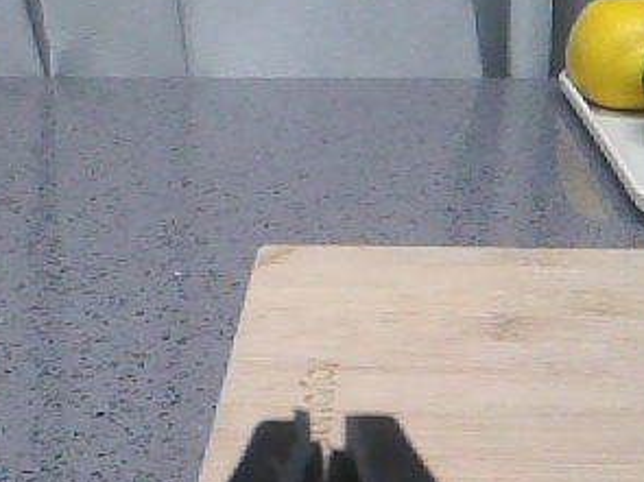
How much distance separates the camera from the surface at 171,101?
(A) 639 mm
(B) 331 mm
(A) 639 mm
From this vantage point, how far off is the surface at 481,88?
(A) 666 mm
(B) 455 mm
(A) 666 mm
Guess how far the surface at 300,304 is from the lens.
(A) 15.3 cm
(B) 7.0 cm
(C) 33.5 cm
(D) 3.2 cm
(C) 33.5 cm
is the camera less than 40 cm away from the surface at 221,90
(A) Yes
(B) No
(B) No
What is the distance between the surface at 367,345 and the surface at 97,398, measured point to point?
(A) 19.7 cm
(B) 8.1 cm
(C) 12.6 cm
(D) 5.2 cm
(B) 8.1 cm
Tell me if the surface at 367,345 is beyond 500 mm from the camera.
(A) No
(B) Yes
(A) No
